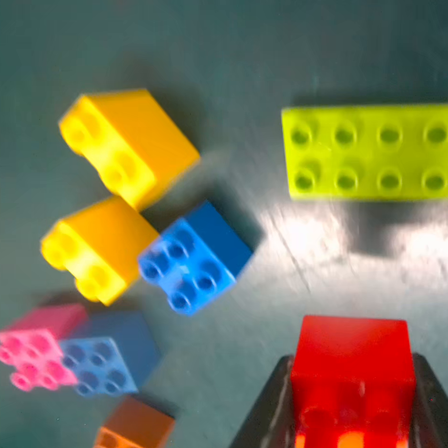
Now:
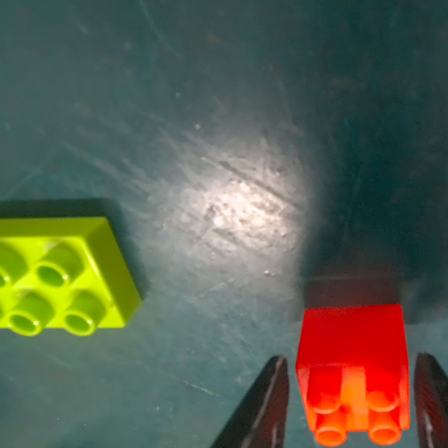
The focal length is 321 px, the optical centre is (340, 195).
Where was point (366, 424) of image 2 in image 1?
moved
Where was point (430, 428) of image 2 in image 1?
on the gripper
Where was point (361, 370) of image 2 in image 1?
moved
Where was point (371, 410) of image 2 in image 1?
moved
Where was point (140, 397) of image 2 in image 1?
hidden
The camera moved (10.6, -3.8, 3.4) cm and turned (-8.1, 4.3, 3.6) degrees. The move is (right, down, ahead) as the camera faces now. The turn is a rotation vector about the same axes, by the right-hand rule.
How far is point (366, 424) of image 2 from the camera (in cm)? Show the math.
Same point in image 1: it moved, so can't triangulate
Depth ≈ 9.3 cm
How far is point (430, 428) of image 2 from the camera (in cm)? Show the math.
Same point in image 1: it moves with the camera, so can't triangulate
Depth ≈ 9.0 cm
